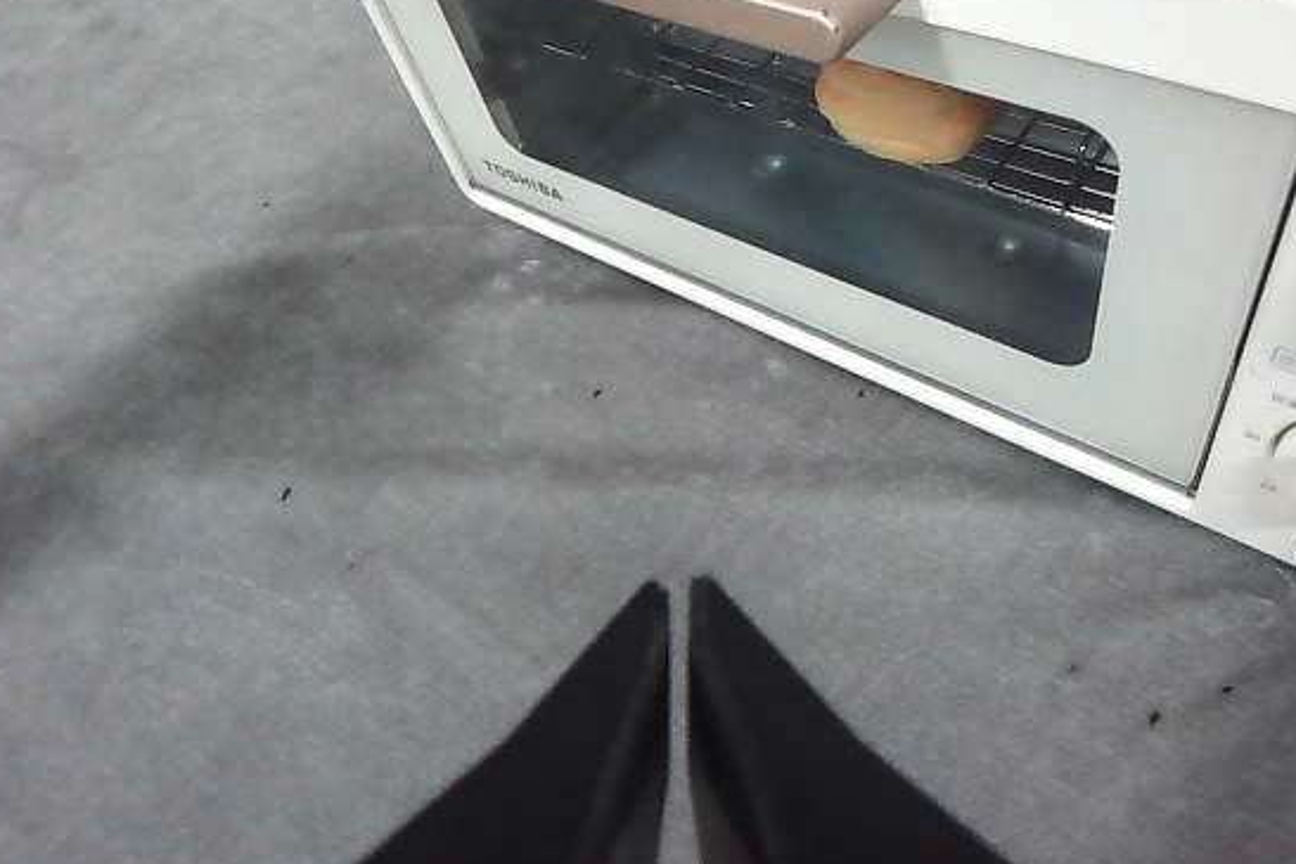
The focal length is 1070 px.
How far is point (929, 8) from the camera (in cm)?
22.4
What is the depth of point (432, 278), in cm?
47.2
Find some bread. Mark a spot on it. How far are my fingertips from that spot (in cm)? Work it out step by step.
Where the fingertips would meet: pixel (681, 615), depth ≈ 12.3 cm
Bread: pixel (901, 112), depth ≈ 30.7 cm
Forward = object depth - fingertip depth = 30.7 - 12.3 = 18.4 cm
Right of the fingertips ≈ 6.5 cm
Down from the fingertips ≈ -10.1 cm
Straight-line distance = √(forward² + right² + down²) = √(18.4² + 6.5² + (-10.1)²) = 22.0 cm
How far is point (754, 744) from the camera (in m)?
0.085
